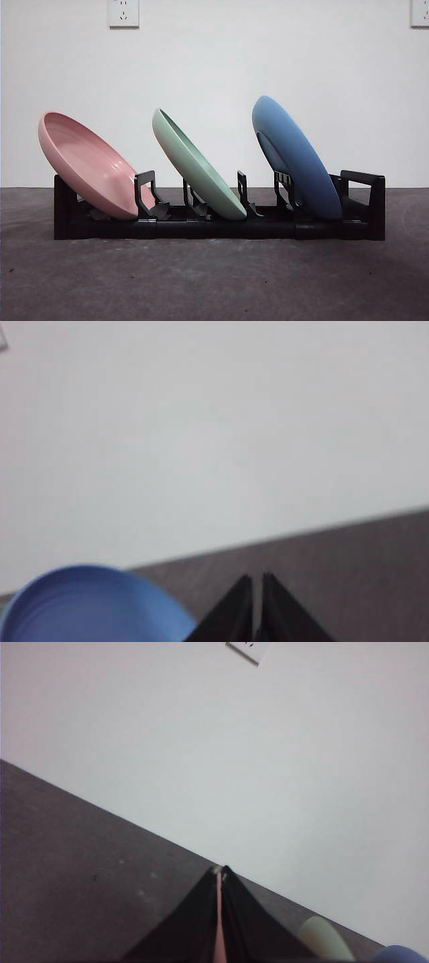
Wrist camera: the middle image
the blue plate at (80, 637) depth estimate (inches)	13.4
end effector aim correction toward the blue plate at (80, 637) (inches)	left by 5.6; down by 6.4
